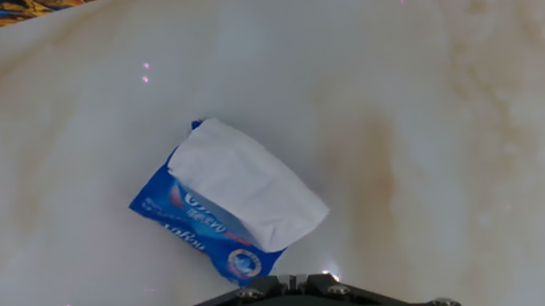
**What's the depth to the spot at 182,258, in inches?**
19.7 in

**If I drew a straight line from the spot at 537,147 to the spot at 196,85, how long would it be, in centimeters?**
32.1 cm

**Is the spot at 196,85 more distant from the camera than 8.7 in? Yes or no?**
yes

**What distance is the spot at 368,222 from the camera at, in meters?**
0.488 m

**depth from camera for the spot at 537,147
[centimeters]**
47.3 cm

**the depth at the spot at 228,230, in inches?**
17.1 in

